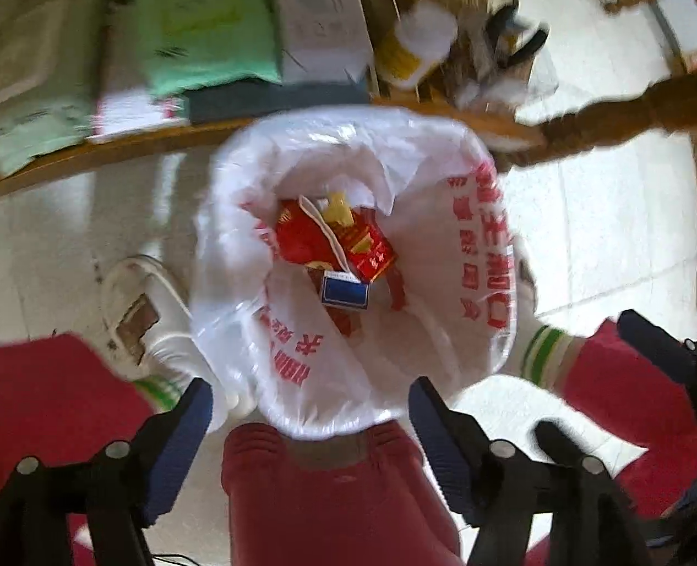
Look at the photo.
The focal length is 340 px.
Question: Say the depth of the spot at (104, 128).
Answer: Looks like 200 mm.

Question: Say the depth of the spot at (328, 253).
Answer: Looks like 404 mm.

Question: Say the depth of the spot at (467, 302).
Answer: Looks like 327 mm.

Question: Say the depth of the spot at (109, 232).
Answer: Looks like 372 mm.

Question: Say the depth of the spot at (444, 221).
Answer: Looks like 333 mm.

Question: Say the depth of the spot at (321, 385).
Answer: Looks like 274 mm.

Question: the depth at the spot at (333, 520)?
Answer: Close to 286 mm.

